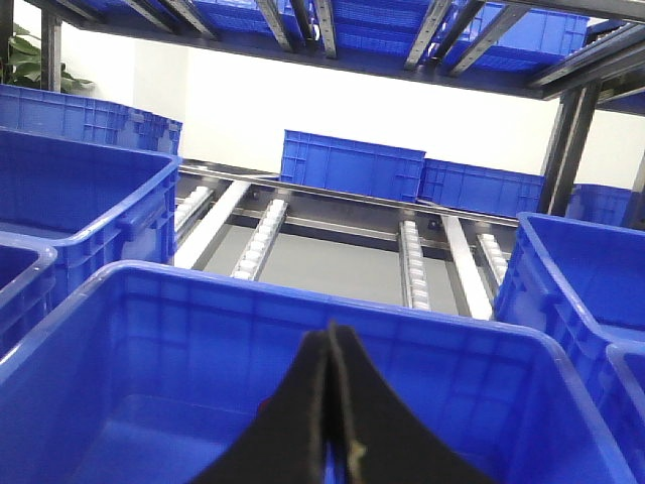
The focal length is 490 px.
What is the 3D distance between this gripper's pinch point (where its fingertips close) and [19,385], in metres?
0.32

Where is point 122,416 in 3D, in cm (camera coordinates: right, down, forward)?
(-20.2, 19.1, 51.3)

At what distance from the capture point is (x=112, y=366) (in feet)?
1.64

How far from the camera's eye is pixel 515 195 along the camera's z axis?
6.133 feet

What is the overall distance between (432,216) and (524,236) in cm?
43.8

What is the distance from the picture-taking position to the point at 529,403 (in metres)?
0.47

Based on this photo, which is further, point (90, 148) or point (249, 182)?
point (249, 182)

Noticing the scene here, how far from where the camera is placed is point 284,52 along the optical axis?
81.83 inches

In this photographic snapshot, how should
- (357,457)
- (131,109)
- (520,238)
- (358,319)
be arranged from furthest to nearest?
(131,109) > (520,238) > (358,319) > (357,457)

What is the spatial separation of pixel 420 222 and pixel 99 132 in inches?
40.88

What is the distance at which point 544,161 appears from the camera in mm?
1909

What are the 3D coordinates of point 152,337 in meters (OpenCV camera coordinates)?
(-0.170, 0.109, 0.508)

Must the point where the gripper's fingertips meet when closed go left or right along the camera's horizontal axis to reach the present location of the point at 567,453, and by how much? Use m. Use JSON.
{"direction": "right", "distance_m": 0.190}

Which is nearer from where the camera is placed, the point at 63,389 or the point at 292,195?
the point at 63,389

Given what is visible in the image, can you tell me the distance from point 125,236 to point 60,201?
29.7cm

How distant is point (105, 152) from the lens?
0.79 meters

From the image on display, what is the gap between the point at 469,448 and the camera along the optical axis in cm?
52.5

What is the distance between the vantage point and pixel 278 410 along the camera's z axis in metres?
0.08

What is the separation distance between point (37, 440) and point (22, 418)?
0.114 ft

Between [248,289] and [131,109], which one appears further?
[131,109]

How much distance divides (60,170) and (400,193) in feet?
3.25

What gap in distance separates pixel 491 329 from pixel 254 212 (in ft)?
2.47

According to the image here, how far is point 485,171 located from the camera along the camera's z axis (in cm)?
187.1

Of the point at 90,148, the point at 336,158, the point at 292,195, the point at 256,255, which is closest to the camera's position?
the point at 90,148

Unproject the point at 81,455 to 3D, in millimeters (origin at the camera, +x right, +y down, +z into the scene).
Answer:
(-218, 206, 458)

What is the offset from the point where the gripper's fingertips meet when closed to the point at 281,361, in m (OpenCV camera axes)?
(-0.041, 0.100, 0.386)

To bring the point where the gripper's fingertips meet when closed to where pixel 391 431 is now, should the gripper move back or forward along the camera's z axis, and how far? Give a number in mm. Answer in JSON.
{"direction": "back", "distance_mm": 43}
